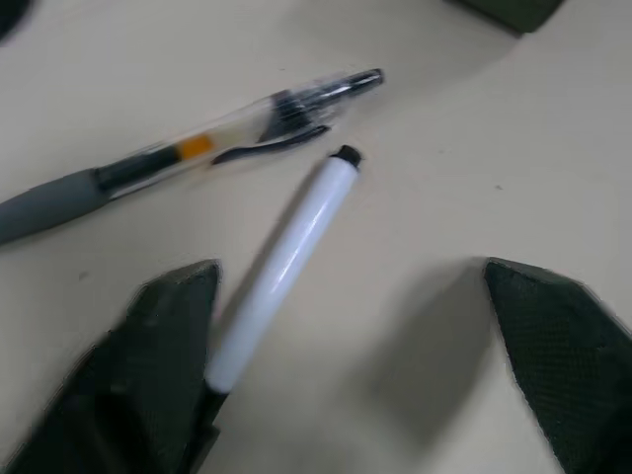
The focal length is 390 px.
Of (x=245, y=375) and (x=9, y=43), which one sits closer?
(x=245, y=375)

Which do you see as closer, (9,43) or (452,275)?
(452,275)

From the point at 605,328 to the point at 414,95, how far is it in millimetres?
79

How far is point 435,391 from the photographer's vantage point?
94 millimetres

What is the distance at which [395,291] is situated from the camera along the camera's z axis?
101 millimetres

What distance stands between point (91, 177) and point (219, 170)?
3.6 centimetres

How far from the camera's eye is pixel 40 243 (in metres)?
0.112

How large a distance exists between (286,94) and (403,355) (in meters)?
0.079

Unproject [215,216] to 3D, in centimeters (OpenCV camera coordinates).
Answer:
(-3.0, -0.6, 11.0)

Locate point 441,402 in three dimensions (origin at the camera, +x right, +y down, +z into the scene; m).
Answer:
(0.029, 0.040, 0.094)

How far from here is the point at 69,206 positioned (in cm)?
11.0

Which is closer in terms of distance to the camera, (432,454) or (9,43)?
(432,454)

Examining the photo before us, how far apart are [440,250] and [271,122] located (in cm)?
6.0

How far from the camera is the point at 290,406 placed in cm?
9.5

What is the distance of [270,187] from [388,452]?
0.075 metres

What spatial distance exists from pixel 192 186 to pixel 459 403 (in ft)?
0.300

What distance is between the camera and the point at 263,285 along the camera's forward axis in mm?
101

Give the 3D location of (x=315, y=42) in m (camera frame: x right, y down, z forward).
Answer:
(-0.002, -0.061, 0.122)

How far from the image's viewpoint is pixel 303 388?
96 millimetres

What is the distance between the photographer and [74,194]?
0.357 feet

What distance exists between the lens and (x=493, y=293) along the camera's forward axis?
3.83 inches
